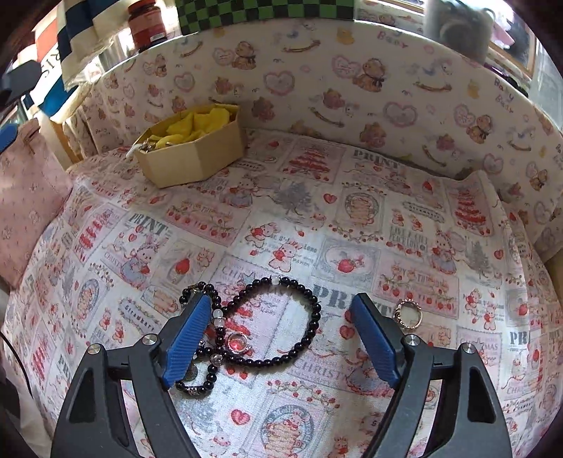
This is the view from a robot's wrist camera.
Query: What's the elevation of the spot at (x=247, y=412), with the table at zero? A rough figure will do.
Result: 0 inches.
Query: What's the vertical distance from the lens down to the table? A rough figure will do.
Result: 5 inches.
